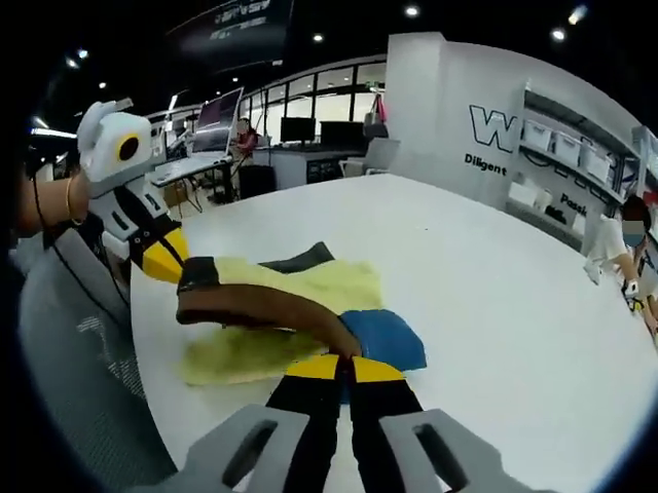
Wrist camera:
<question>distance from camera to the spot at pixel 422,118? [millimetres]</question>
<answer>2024 millimetres.</answer>
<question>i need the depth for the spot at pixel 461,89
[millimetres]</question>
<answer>1685 millimetres.</answer>
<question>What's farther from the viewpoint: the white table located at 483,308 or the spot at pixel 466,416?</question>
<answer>The white table located at 483,308.</answer>
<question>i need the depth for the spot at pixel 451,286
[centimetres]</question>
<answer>31.2 centimetres.</answer>
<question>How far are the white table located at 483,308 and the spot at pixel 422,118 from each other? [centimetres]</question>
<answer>254.6 centimetres.</answer>
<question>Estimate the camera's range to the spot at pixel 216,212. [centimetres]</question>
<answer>51.7 centimetres.</answer>
